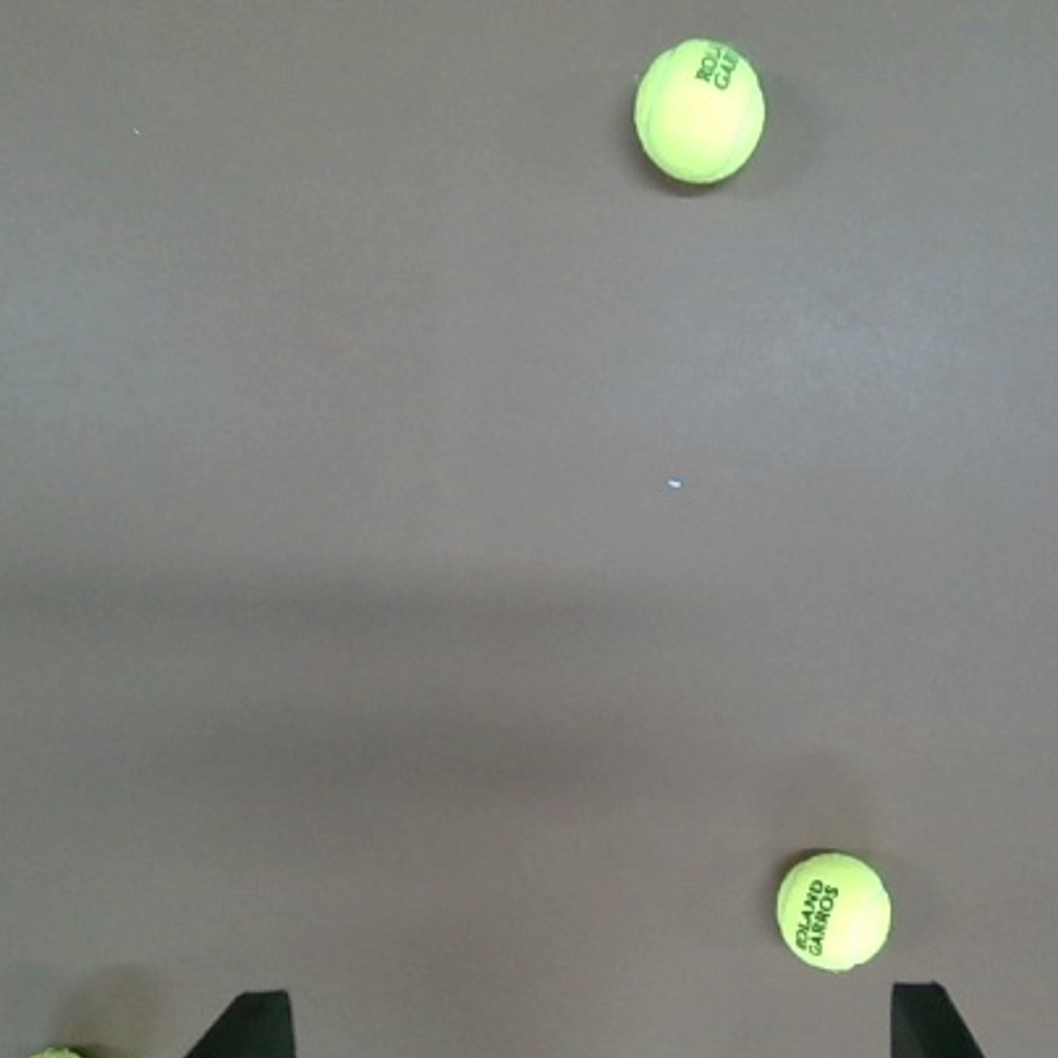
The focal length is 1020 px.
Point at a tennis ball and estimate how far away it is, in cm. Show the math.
Location: (697, 116)
Endpoints: (635, 111), (763, 111)
Size in the image = 763 − 635 = 128 px
Physical size ≈ 6.7 cm
Depth = focal length × physical size / size in the image = 1020 × 6.7 / 128 = 53.4 cm
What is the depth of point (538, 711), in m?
0.630
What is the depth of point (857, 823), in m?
0.642
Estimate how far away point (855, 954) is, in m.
0.596
